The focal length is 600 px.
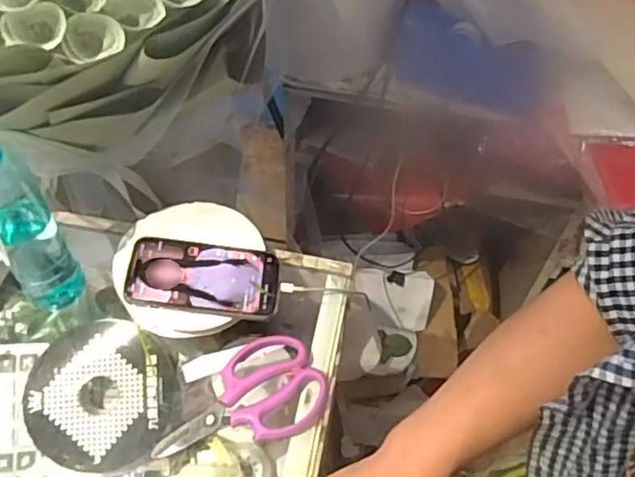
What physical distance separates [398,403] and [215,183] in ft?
2.22

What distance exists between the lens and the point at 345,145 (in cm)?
101.6

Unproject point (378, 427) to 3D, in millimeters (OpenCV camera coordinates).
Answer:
(125, 382, 1242)

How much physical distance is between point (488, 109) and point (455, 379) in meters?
0.57

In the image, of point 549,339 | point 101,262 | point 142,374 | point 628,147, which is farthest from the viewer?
point 628,147

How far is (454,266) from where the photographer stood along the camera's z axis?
52.53 inches

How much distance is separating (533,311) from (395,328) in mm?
773

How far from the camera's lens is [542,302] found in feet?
1.30

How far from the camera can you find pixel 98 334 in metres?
0.63

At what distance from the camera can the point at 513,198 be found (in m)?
1.02

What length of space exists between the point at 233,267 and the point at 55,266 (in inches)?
6.94

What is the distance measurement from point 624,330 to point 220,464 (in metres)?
0.45

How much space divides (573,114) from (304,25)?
1.315ft

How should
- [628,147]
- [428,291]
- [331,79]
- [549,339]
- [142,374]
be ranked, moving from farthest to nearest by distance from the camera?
[428,291] → [331,79] → [628,147] → [142,374] → [549,339]

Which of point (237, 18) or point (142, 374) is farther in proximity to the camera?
point (142, 374)

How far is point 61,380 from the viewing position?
614 mm

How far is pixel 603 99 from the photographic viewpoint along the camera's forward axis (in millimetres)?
852

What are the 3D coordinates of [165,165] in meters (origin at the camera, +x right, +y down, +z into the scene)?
(-0.171, -0.082, 0.675)

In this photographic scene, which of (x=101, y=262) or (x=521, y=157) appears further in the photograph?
(x=521, y=157)

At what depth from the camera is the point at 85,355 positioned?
62.3 cm

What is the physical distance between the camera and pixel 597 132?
834 millimetres

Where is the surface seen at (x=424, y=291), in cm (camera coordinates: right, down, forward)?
(19.9, 9.8, 112.2)

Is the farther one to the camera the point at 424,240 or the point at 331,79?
the point at 424,240
